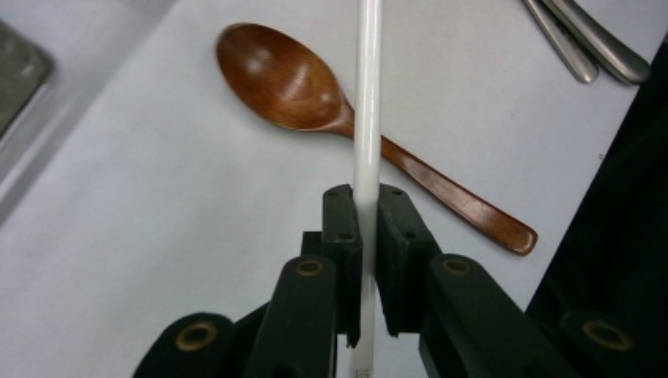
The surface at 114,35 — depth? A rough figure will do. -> 173 mm
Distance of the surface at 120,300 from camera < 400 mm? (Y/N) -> Y
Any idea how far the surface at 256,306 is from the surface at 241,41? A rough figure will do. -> 125 mm
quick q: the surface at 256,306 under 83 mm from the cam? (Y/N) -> N
